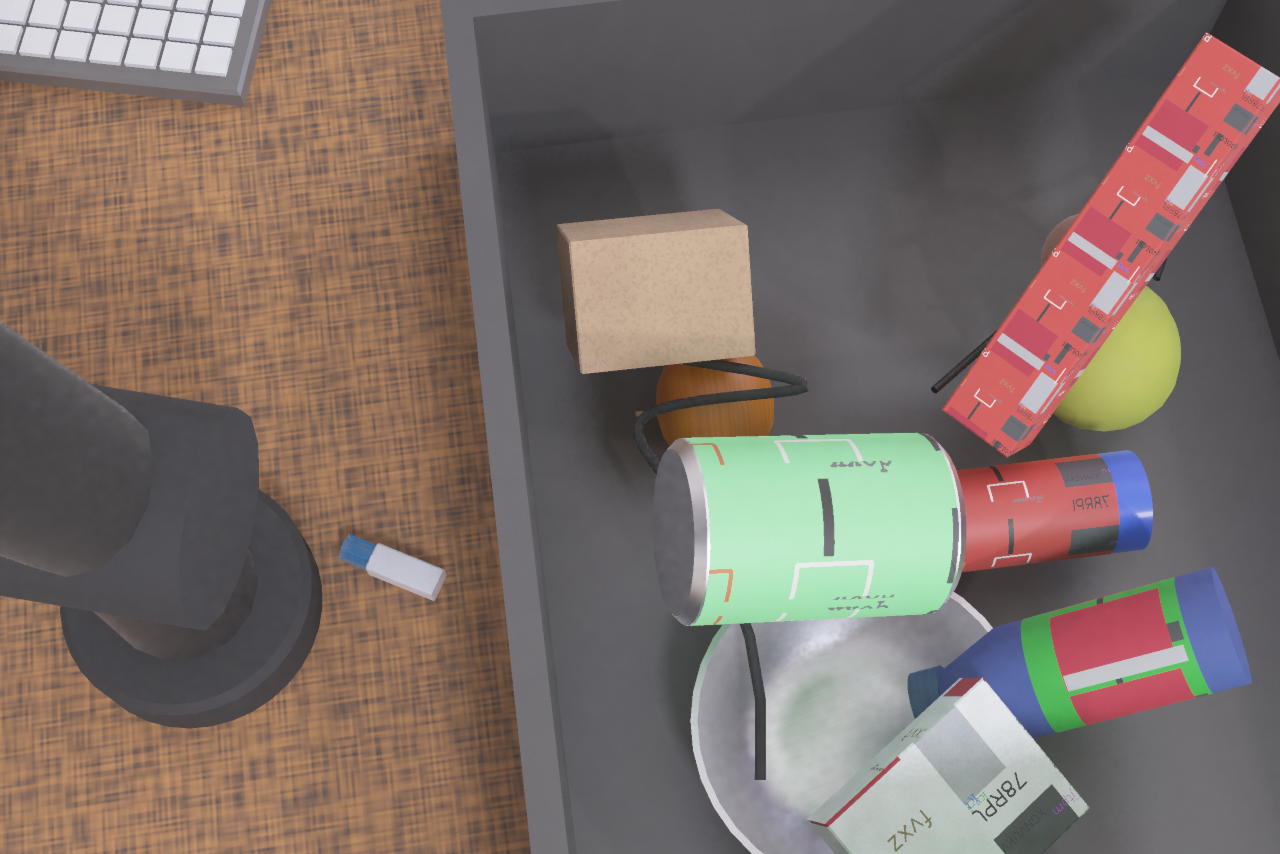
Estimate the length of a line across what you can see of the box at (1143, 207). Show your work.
True size ≈ 18.3 cm
Edges: (982, 438), (1248, 59)
Size in the image = √((1248 - 982)² + (438 - 59)²) = 463 px
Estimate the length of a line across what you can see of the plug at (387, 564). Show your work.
True size ≈ 5.1 cm
Edges: (342, 546), (441, 586)
Size in the image = √((441 - 342)² + (586 - 546)²) = 107 px
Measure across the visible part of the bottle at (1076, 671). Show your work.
True size ≈ 4.7 cm
Edges: (1059, 609), (1090, 723)
Size in the image = √((1090 - 1059)² + (723 - 609)²) = 118 px
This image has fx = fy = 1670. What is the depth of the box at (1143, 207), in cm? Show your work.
Distance = focal length · true size / size in the image = 1670 · 18.3 / 463 = 66.0 cm
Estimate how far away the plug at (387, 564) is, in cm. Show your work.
Distance = focal length · true size / size in the image = 1670 · 5.1 / 107 = 79.6 cm
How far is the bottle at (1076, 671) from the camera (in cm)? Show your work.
Distance = focal length · true size / size in the image = 1670 · 4.7 / 118 = 66.5 cm
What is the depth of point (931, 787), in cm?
65.9
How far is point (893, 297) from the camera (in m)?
0.838
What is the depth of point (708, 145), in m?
0.872
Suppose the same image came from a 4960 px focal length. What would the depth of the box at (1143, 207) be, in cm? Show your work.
Distance = focal length · true size / size in the image = 4960 · 18.3 / 463 = 196.0 cm
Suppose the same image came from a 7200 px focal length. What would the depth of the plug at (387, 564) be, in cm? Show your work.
Distance = focal length · true size / size in the image = 7200 · 5.1 / 107 = 343.2 cm
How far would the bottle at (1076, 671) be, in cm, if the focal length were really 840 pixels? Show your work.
Distance = focal length · true size / size in the image = 840 · 4.7 / 118 = 33.5 cm
